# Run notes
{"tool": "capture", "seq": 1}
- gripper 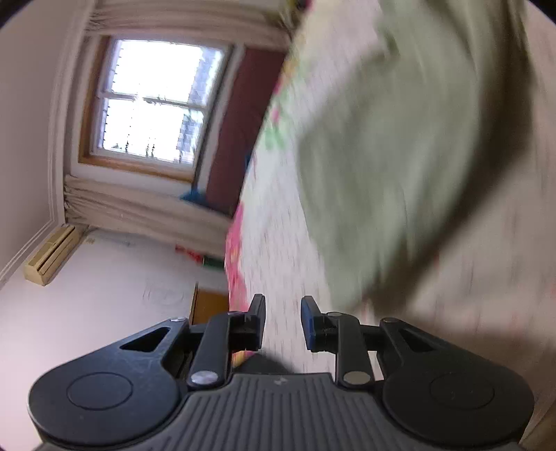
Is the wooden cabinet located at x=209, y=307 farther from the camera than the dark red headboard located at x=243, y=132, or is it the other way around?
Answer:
the dark red headboard
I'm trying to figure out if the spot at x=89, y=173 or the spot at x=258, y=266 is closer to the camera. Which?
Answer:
the spot at x=258, y=266
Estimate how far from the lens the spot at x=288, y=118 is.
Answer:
64 cm
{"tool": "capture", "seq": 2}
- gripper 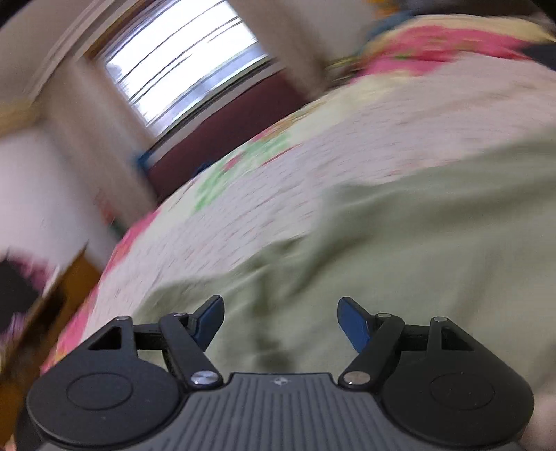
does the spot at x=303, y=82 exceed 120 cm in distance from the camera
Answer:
yes
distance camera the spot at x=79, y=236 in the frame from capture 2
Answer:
171 cm
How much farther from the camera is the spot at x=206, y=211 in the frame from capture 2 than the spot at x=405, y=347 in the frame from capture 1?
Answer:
48 cm
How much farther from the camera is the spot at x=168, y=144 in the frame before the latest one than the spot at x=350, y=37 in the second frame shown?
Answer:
65 cm
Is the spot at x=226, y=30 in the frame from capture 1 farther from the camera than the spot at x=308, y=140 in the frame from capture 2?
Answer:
yes
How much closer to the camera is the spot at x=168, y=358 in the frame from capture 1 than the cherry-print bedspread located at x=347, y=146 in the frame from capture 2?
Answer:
32 cm
